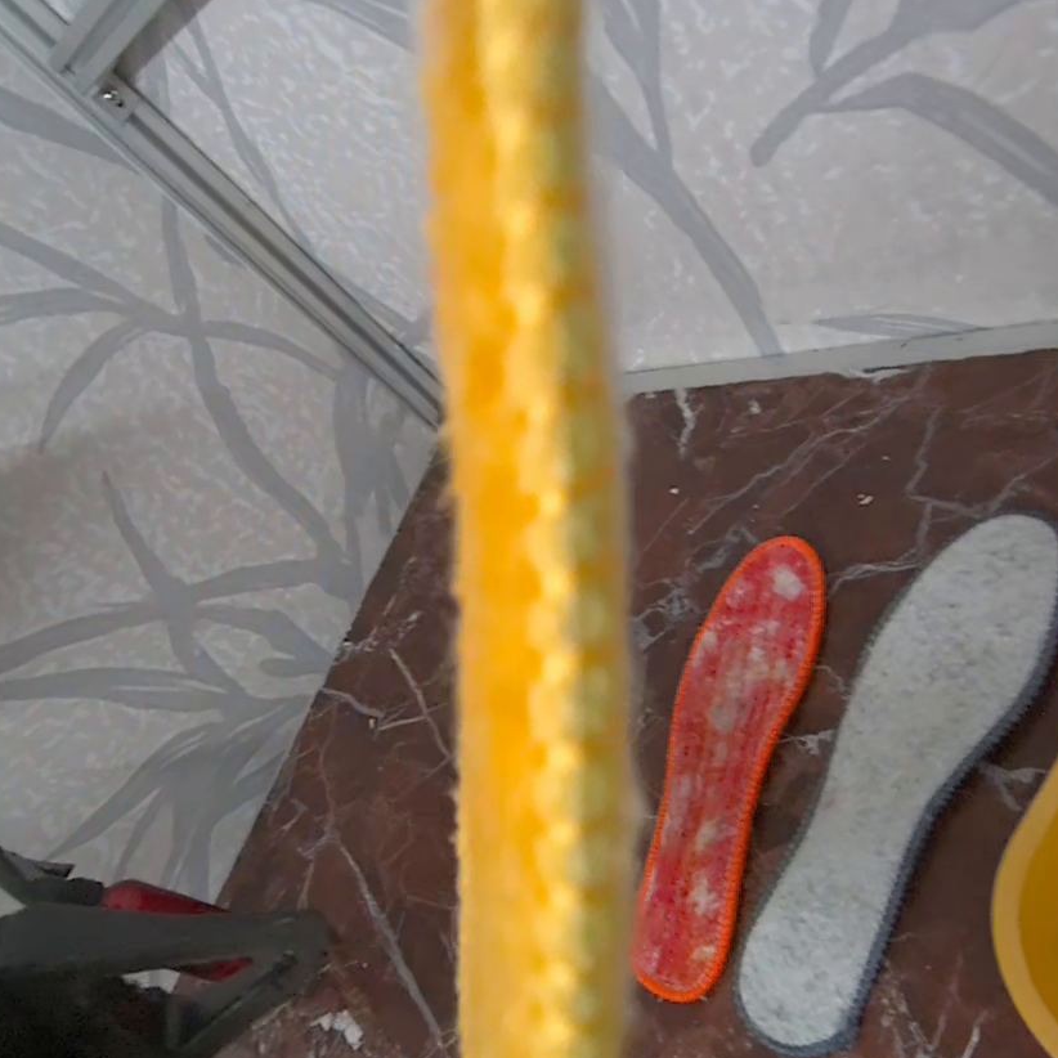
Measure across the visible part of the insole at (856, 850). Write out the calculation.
Actual size ≈ 25.9 cm
Edge pixels: (758, 1037), (1033, 516)
Size in the image = √((1033 - 758)² + (1037 - 516)²) = 589 px
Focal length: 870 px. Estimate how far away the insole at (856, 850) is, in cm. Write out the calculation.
Distance = focal length · actual size / size in the image = 870 · 25.9 / 589 = 38.3 cm
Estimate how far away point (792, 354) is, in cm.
60.1
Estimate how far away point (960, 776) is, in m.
0.379
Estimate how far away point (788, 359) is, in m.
0.597
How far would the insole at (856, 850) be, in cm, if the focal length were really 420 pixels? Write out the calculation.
Distance = focal length · actual size / size in the image = 420 · 25.9 / 589 = 18.5 cm
